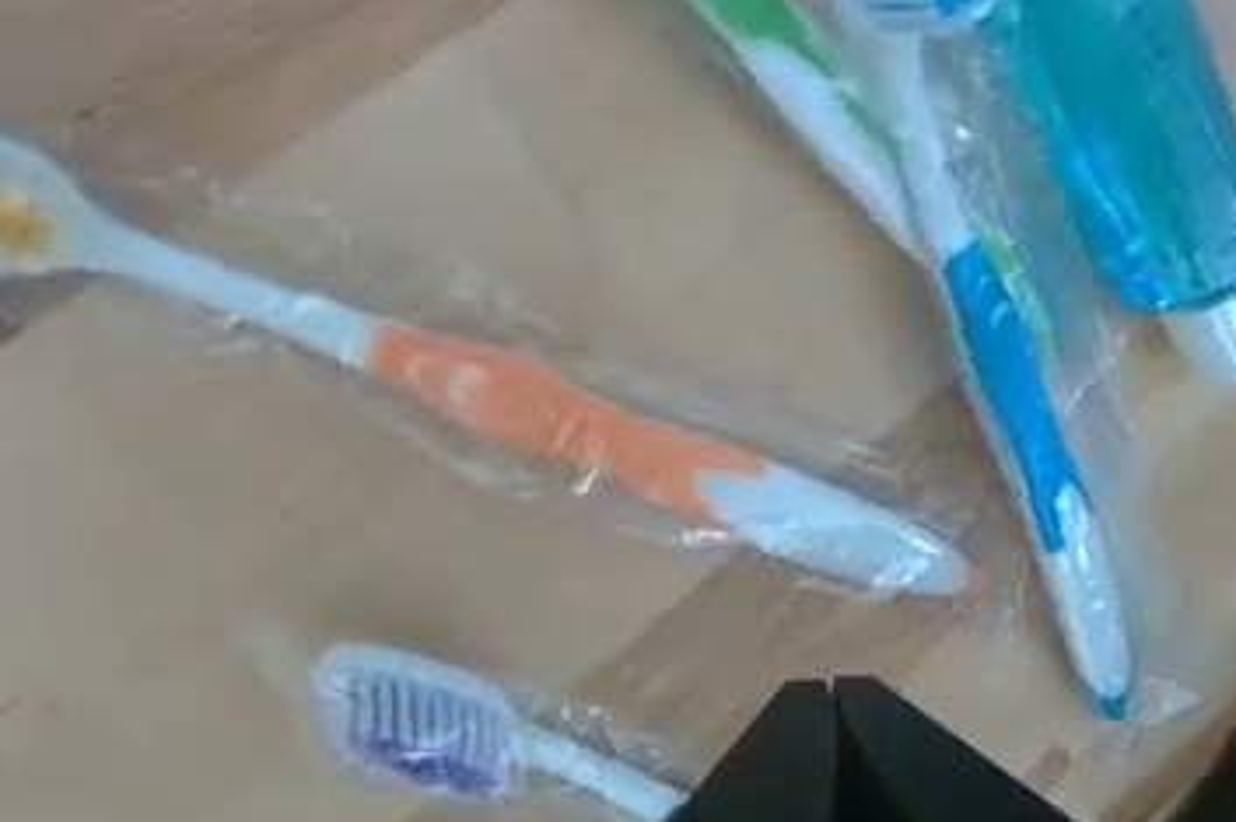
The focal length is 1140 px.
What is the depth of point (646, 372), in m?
0.17
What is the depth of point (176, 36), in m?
0.13
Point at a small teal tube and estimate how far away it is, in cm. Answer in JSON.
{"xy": [1097, 43], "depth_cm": 16.0}
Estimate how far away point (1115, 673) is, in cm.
23.2
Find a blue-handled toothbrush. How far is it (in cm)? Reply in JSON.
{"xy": [926, 1], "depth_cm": 13.7}
